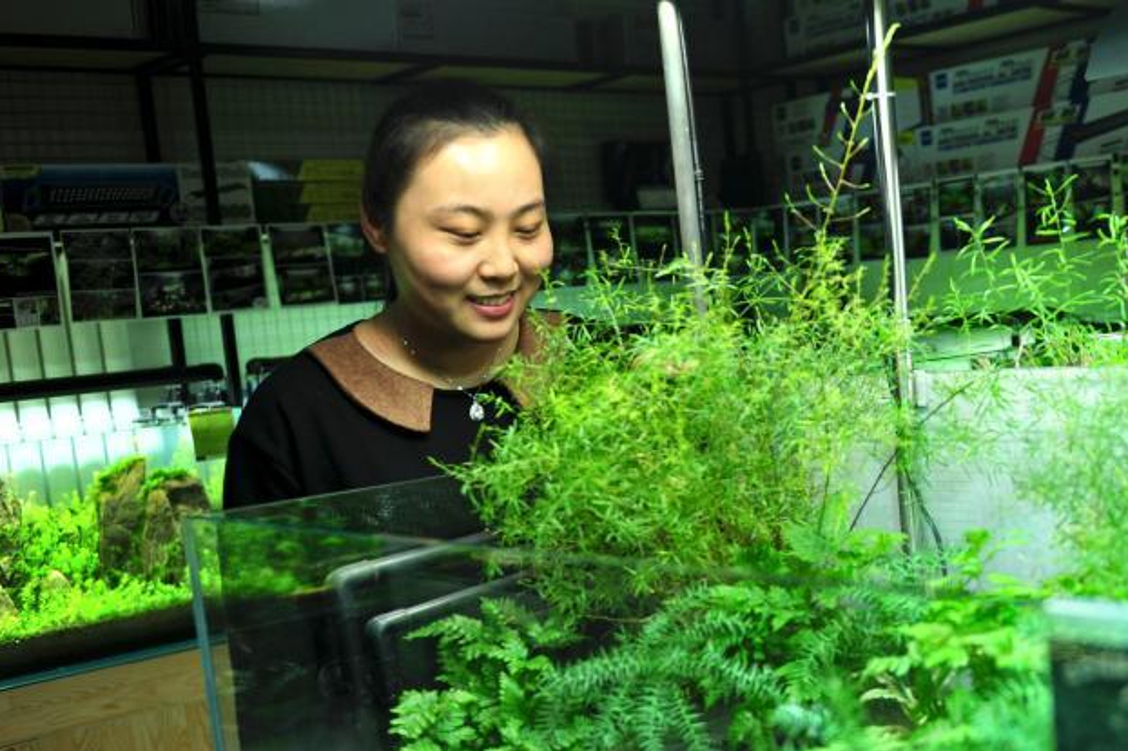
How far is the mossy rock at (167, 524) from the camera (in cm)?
290.6
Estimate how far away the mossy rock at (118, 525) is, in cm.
287.3
